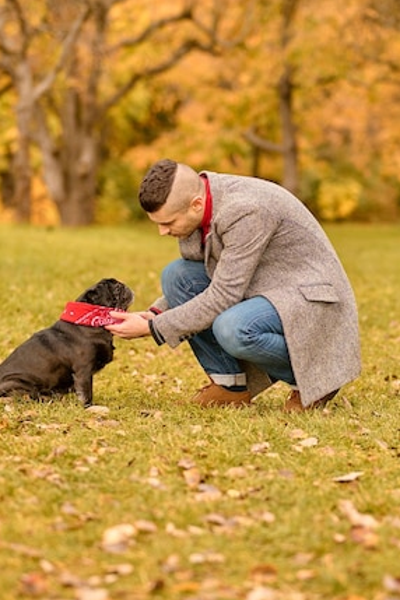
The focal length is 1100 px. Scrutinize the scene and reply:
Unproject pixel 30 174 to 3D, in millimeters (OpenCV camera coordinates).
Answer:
(-4840, -3586, 31376)

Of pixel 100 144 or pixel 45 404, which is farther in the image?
pixel 100 144

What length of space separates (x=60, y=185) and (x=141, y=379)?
24705mm

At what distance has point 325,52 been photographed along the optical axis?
32150 millimetres

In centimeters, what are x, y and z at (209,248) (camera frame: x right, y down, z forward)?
(6, -34, 729)

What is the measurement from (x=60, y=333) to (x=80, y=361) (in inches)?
9.4

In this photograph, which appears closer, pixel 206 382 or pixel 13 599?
pixel 13 599

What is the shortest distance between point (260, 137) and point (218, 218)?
34.5 metres

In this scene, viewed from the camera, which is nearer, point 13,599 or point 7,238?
point 13,599

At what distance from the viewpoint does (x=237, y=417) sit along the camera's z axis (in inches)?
295

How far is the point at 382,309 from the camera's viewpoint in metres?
15.2

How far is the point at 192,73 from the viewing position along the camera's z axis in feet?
122

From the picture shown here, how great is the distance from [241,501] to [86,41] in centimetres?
2725

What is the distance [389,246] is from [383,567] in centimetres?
2646

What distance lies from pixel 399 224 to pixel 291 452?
47181 millimetres

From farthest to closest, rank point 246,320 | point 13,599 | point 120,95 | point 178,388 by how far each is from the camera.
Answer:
1. point 120,95
2. point 178,388
3. point 246,320
4. point 13,599

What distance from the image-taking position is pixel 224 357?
7752 millimetres

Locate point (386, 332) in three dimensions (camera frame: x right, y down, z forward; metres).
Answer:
(2.23, 0.38, 13.11)

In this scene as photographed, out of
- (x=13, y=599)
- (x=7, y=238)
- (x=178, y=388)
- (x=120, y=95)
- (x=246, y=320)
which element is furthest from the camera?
(x=120, y=95)

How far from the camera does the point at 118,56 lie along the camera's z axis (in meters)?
34.9

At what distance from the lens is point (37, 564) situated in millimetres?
4907

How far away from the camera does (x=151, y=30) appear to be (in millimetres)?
31305

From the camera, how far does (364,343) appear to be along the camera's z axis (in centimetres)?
1221
